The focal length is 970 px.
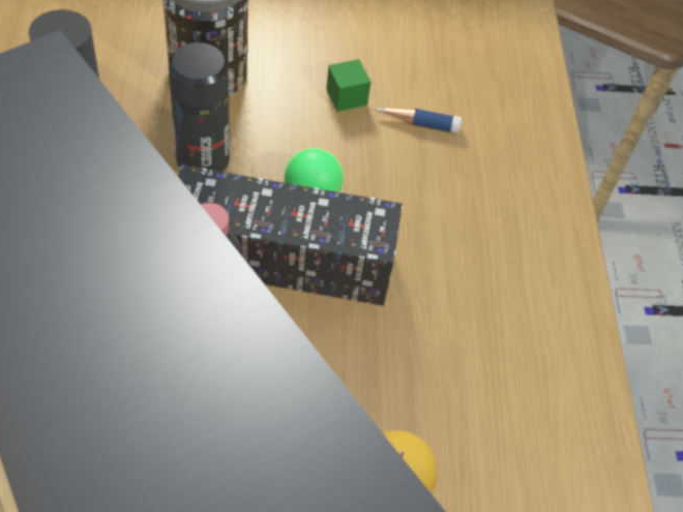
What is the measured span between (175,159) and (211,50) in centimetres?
14.0

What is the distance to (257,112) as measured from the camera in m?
1.007

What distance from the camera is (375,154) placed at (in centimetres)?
98.7

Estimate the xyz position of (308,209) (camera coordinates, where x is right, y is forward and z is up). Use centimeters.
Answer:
(-2.9, 85.0, 4.1)

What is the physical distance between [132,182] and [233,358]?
2.69 inches

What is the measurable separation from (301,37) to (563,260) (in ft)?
1.265

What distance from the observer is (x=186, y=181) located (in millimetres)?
856

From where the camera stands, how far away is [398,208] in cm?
85.9

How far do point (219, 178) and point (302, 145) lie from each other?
0.149 m

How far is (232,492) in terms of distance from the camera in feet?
0.787

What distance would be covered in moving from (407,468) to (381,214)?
0.613 meters

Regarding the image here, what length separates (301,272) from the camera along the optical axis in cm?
85.7

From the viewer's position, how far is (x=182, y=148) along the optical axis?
0.917 meters

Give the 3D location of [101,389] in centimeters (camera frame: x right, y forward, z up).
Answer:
(-6.3, 25.3, -3.5)

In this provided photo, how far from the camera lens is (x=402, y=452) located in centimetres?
72.5

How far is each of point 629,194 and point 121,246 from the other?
71.98 inches

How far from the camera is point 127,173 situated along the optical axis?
0.296 metres

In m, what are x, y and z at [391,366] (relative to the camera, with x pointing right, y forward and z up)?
(0.044, 0.846, -0.097)
